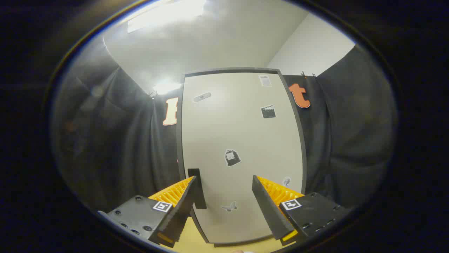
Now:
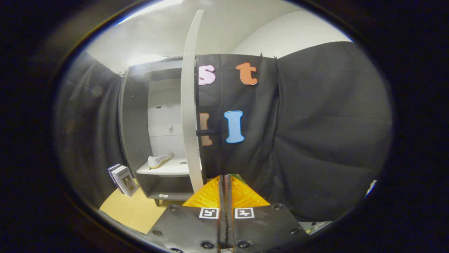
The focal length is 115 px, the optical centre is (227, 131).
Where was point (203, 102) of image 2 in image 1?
hidden
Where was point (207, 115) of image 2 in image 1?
hidden
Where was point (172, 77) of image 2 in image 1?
hidden
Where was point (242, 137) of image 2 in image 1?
hidden
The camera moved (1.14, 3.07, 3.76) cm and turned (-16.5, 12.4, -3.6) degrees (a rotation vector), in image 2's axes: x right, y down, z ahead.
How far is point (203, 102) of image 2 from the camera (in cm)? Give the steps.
In image 1: hidden, so can't triangulate
Depth by eye ≈ 88.9 cm
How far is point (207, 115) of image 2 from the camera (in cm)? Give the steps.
In image 1: hidden, so can't triangulate
Depth by eye ≈ 89.5 cm
